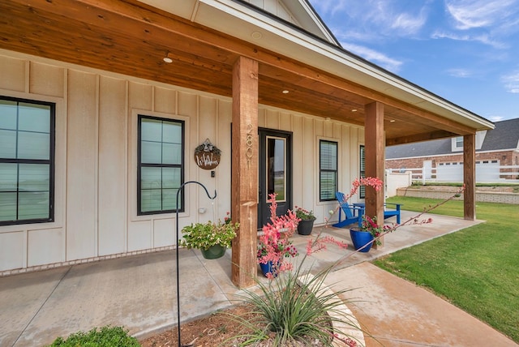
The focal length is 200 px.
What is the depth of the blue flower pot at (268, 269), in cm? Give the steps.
Opposite edges: (261, 262), (266, 277)
Physical span ≈ 19.8 cm
Span in the image = sqrt((266 - 261)^2 + (277 - 262)^2) = 16 px
Distance = focal length * physical span / span in the image = 200 * 19.8 / 16 = 247.5 cm
